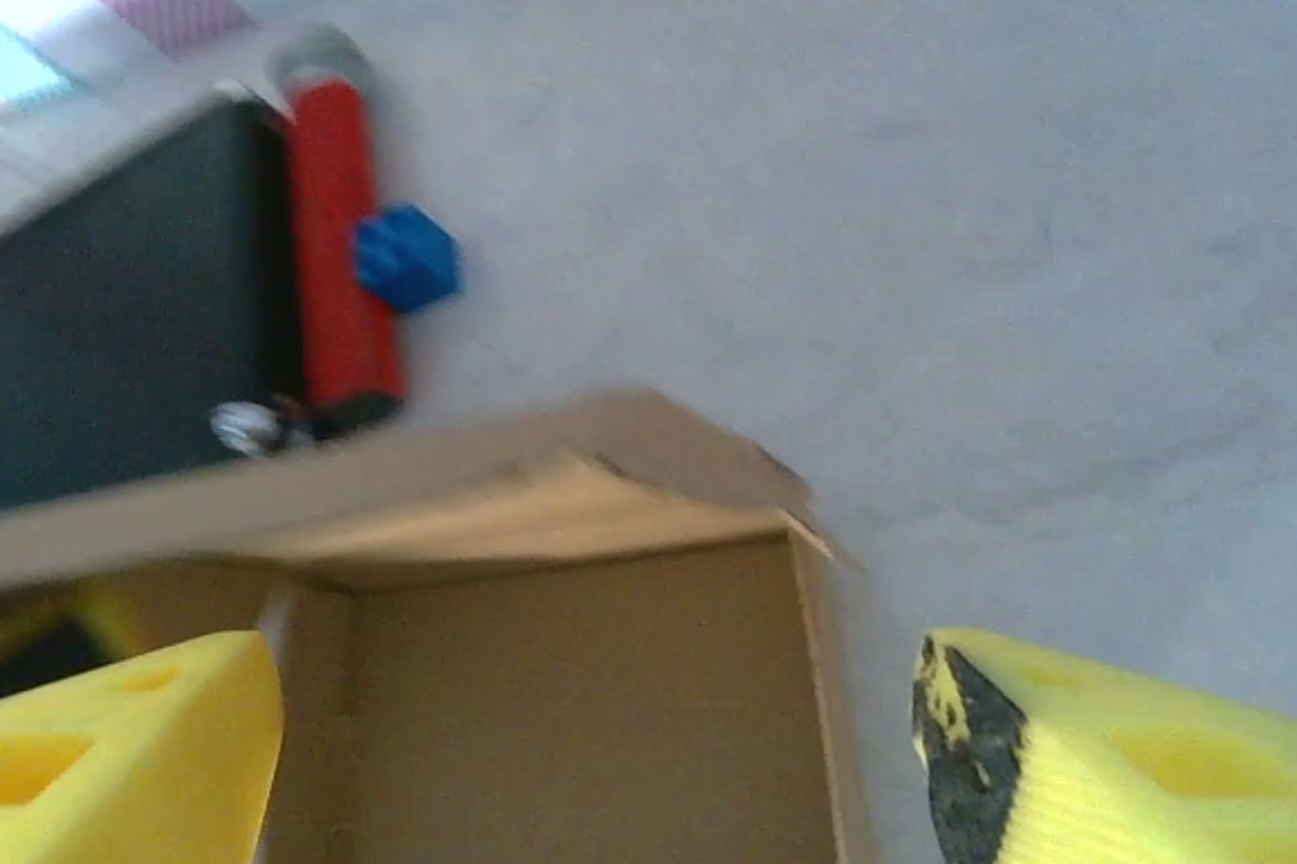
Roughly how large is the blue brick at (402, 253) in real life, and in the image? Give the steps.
Physical size ≈ 5.0 cm
Edge pixels: (379, 207), (429, 306)
Size in the image = √((429 − 379)² + (306 − 207)²) = 111 px
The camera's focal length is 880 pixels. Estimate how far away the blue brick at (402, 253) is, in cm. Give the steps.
Depth = focal length × physical size ÷ size in the image = 880 × 5.0 ÷ 111 = 39.6 cm
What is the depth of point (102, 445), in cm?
38.4
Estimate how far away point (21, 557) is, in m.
0.18
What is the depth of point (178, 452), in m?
0.36
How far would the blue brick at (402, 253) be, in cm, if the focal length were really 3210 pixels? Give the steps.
Depth = focal length × physical size ÷ size in the image = 3210 × 5.0 ÷ 111 = 144.6 cm
